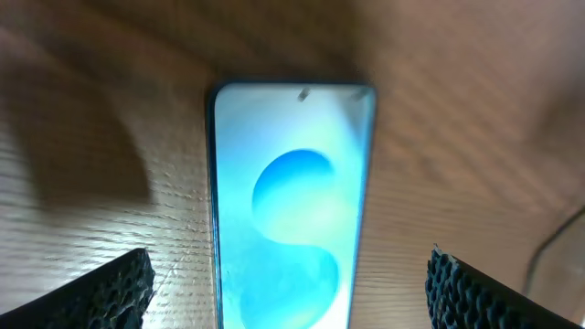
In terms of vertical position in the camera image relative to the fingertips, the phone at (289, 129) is further up.
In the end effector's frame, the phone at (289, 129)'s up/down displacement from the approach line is 1.3 inches up.
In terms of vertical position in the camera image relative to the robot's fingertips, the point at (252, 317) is further down.
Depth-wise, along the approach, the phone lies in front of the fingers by 1.7 inches.
